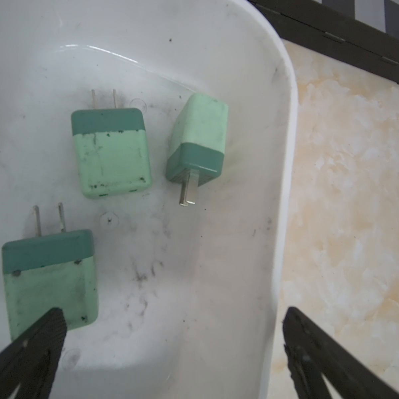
Question: Sideways adjustment for the white storage box seen at x=287, y=154?
Answer: Right 56 mm.

Question: What is the vertical displacement of the white storage box seen at x=287, y=154 from the gripper axis in the gripper's frame?
Answer: Up 54 mm.

Question: What's the distance to the white storage box seen at x=287, y=154 from the camera position?
Answer: ~113 mm.

